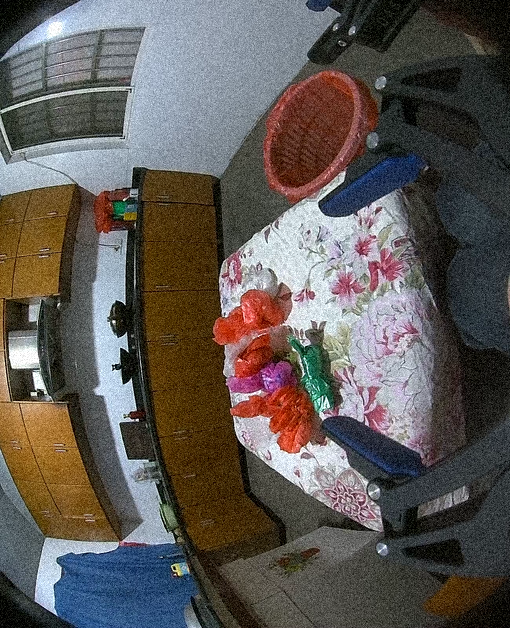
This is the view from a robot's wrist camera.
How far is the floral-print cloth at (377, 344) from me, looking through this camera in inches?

approx. 10.6 in

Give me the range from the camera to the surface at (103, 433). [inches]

approx. 71.5 in

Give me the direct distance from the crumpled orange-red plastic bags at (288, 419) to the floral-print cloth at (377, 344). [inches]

approx. 7.7 in

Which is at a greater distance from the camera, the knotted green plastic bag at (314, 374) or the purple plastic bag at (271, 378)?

the purple plastic bag

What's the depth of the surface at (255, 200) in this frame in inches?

approx. 60.9 in

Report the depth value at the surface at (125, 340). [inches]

approx. 81.0 in

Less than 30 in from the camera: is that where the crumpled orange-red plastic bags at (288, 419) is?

yes

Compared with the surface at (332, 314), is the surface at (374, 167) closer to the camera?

yes

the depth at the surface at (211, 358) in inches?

approx. 73.7 in

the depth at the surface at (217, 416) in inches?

approx. 71.9 in

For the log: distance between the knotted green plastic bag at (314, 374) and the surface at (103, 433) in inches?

approx. 95.6 in

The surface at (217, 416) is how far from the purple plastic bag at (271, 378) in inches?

approx. 63.9 in

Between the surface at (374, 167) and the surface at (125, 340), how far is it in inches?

approx. 94.0 in

